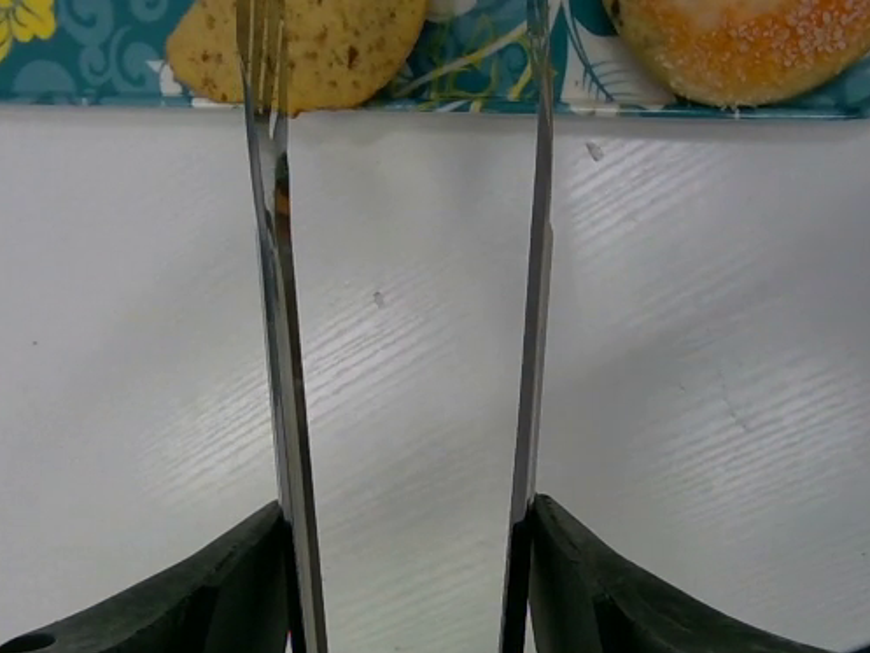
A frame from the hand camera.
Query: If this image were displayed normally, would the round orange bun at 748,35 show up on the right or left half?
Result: right
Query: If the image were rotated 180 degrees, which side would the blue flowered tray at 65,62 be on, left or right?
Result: right
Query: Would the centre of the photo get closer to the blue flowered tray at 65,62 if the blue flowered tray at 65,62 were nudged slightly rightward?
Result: yes
